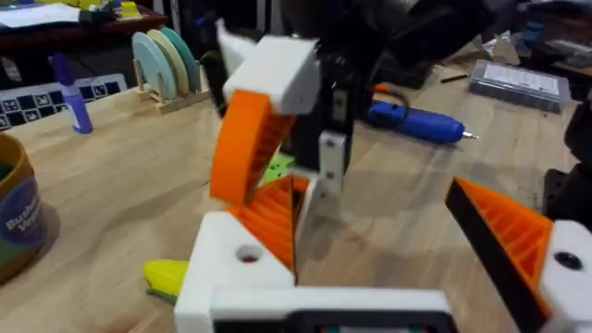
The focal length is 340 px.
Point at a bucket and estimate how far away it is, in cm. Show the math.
Location: (23, 231)
Opposite edges: (23, 147), (23, 268)
Size in the image = 268 - 147 = 121 px
True size ≈ 11.5 cm
Depth = focal length · true size / size in the image = 340 · 11.5 / 121 = 32.3 cm
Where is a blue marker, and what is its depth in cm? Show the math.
Location: (70, 92)
Opposite edges: (57, 53), (85, 133)
Size in the image = √((85 - 57)² + (133 - 53)²) = 85 px
True size ≈ 11.8 cm
Depth = focal length · true size / size in the image = 340 · 11.8 / 85 = 47.2 cm
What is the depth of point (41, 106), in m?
1.329
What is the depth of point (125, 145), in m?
0.499
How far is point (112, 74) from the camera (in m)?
1.455
